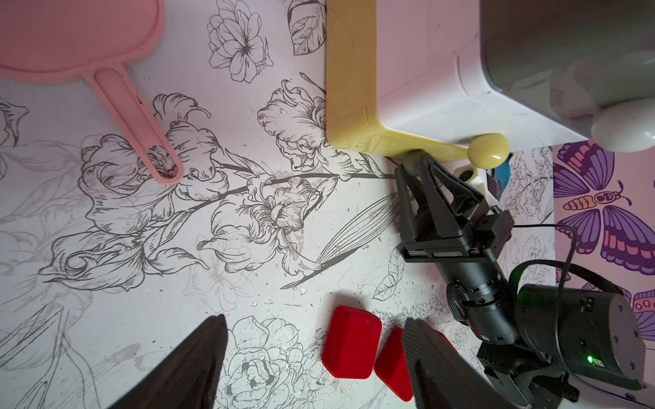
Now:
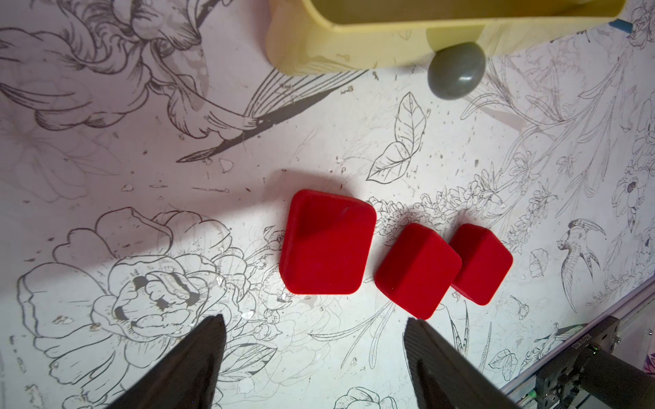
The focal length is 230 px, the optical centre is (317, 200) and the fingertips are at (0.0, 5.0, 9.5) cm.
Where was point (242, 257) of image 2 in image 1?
[301, 350]
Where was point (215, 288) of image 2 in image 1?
[283, 372]
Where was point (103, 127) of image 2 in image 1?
[251, 271]
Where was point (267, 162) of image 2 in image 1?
[323, 288]
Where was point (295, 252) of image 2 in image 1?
[334, 344]
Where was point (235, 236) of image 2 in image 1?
[300, 334]
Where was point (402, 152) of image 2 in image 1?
[392, 281]
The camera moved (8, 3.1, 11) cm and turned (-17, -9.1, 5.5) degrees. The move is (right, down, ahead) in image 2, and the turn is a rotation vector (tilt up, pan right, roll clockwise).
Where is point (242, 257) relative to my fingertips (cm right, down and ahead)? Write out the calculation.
Match in image 1: (301, 350)
Lens distortion: small
Corrected for the turn = (301, 350) rotated by (17, 9.1, -5.5) degrees = (347, 266)
Parallax in x = 347 − 242 = 105 px
Pixels from centre = 347 − 317 = 30 px
Depth = (focal length × move right − pixels from centre × move ahead) ÷ parallax = (230 × 8 − 30 × 11) ÷ 105 = (1840 − 330) ÷ 105 = 1510 ÷ 105 = 14.4 cm
Right of the camera ≈ -4.7 cm
Down from the camera ≈ 3.3 cm
Offset = (right, down, depth) − fingertips = (-4.7, 3.3, 14.4) − (0.0, 5.0, 9.5) = (-4.7, -1.7, 4.9) cm
Would closing now pinch that exact spot? no
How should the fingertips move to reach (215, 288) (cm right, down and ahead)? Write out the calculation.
Match in image 1: (283, 372)
Lens distortion: small
Corrected for the turn = (283, 372) rotated by (17, 9.1, -5.5) degrees = (333, 283)
Parallax in x = 333 − 215 = 118 px
Pixels from centre = 333 − 317 = 16 px
Depth = (focal length × move right − pixels from centre × move ahead) ÷ parallax = (230 × 8 − 16 × 11) ÷ 118 = (1840 − 176) ÷ 118 = 1664 ÷ 118 = 14.1 cm
Right of the camera ≈ -6.2 cm
Down from the camera ≈ 5.0 cm
Offset = (right, down, depth) − fingertips = (-6.2, 5.0, 14.1) − (0.0, 5.0, 9.5) = (-6.2, 0.0, 4.6) cm
Would closing now pinch that exact spot? no
